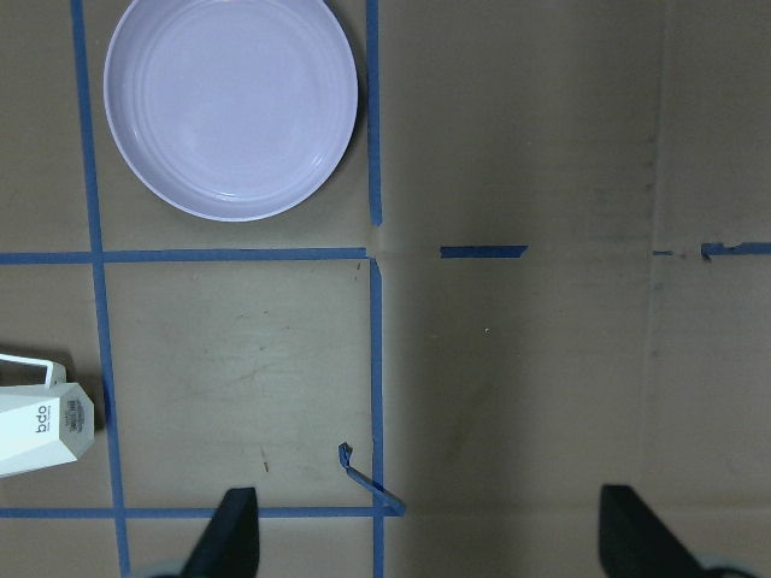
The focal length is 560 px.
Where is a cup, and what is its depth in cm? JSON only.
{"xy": [34, 431], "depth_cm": 43.6}
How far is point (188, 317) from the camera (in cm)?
48.7
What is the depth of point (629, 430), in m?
0.50
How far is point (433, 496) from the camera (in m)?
0.51
